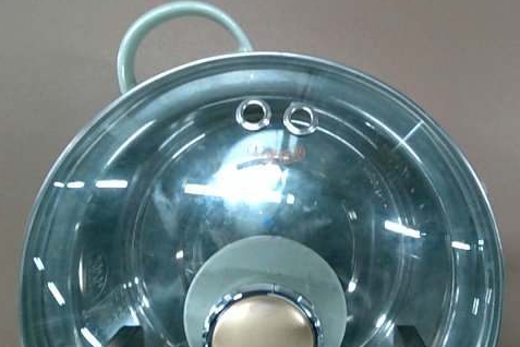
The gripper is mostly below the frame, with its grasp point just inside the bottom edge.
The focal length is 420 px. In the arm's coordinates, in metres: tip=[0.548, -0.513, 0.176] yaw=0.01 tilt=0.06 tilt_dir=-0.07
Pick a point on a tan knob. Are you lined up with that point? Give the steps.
Tan knob: at (262, 346)
Going straight down, the gripper lands at: (270, 334)
Gap right in the image ≈ -0.003 m
Gap up in the image ≈ 0.002 m
Image right, in the arm's axes = (cos(yaw), sin(yaw)) = (cos(0.01), sin(0.01)) = (1.000, 0.010)
Image up, in the arm's axes = (-sin(yaw), cos(yaw)) = (-0.010, 1.000)
Move = gap right * image right + gap up * image up = -0.003 * (1.000, 0.010) + 0.002 * (-0.010, 1.000) = (-0.003, 0.002) m
Target = tip + move = (0.548, -0.513) + (-0.003, 0.002) = (0.545, -0.511) m
Length of the move = sqrt((-0.003)^2 + 0.002^2) = 0.004 m
Lined up (within 0.02 m)? 0.004 < 0.02, so yes
